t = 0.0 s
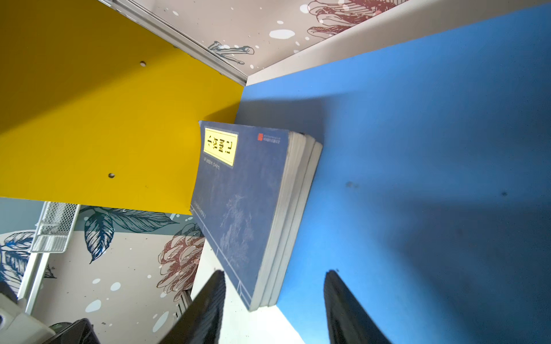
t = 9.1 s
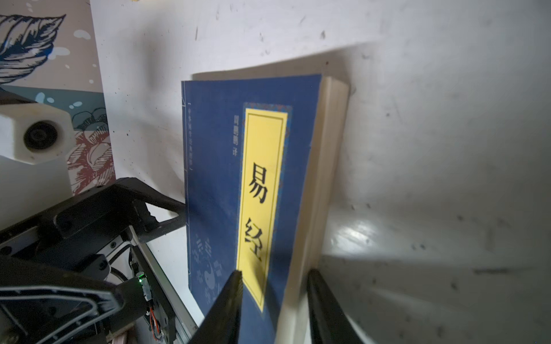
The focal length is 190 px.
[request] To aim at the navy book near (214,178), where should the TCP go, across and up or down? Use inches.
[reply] About 1.5 inches left and 0.9 inches up.
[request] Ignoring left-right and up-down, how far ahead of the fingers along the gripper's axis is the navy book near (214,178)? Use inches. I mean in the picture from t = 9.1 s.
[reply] 2.1 inches ahead.
